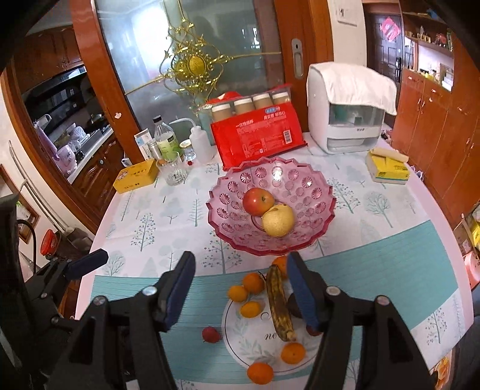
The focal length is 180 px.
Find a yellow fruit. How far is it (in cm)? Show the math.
Location: (279, 220)
Edge pixels: (262, 224), (294, 217)
Apparent span = √((294 - 262)² + (224 - 217)²) = 33 px
True span ≈ 6.6 cm
Depth = focal length × true span / apparent span = 180 × 6.6 / 33 = 36.0 cm
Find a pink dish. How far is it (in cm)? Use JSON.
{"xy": [297, 186], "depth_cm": 44.2}
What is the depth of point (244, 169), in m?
0.470
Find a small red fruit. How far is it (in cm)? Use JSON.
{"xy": [210, 335], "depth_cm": 25.5}
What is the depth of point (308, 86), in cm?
47.3
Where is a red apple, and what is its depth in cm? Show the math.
Location: (259, 201)
Edge pixels: (246, 211), (268, 191)
Apparent span = √((268 - 246)² + (211 - 191)²) = 30 px
True span ≈ 6.6 cm
Depth = focal length × true span / apparent span = 180 × 6.6 / 30 = 39.6 cm
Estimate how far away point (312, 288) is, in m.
0.078
